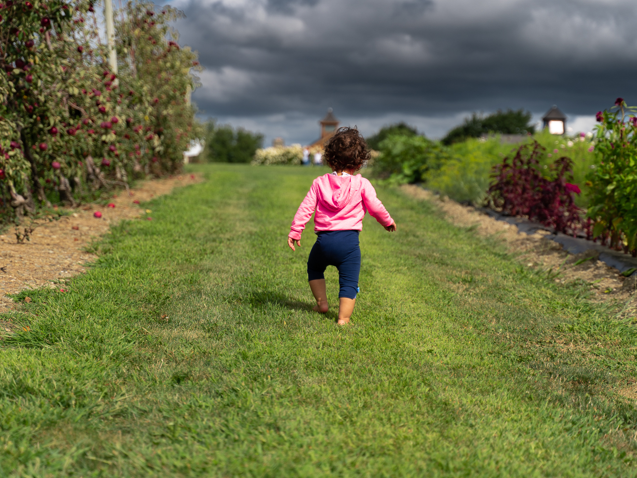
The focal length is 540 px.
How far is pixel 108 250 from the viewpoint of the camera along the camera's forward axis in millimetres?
6021

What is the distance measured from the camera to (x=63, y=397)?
2.83 m

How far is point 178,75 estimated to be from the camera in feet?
42.7

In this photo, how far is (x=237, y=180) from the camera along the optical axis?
14792 mm

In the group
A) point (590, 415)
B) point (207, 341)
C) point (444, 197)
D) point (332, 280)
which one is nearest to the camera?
point (590, 415)

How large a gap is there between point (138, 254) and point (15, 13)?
3409mm

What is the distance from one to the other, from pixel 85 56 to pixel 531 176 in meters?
7.07

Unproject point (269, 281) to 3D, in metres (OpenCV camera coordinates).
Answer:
(-0.47, 0.40, 5.16)

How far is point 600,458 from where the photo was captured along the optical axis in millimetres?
2570

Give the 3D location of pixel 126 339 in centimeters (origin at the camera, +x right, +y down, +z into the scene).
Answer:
(-131, 68, 369)

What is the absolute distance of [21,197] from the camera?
6868 mm

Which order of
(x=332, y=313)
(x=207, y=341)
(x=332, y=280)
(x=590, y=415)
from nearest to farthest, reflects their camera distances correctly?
1. (x=590, y=415)
2. (x=207, y=341)
3. (x=332, y=313)
4. (x=332, y=280)

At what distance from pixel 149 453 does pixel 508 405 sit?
1.84 metres

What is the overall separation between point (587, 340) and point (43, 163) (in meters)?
6.78

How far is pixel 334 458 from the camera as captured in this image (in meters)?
2.37

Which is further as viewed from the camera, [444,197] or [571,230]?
[444,197]

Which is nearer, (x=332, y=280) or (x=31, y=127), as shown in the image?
(x=332, y=280)

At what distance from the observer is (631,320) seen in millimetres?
4495

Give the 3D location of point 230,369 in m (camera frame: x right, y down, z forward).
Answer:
(-0.52, 0.77, 3.23)

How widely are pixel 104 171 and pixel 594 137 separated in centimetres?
756

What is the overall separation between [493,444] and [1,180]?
608 cm

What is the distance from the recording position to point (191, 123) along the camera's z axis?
1513 centimetres

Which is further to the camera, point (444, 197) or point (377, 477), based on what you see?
point (444, 197)
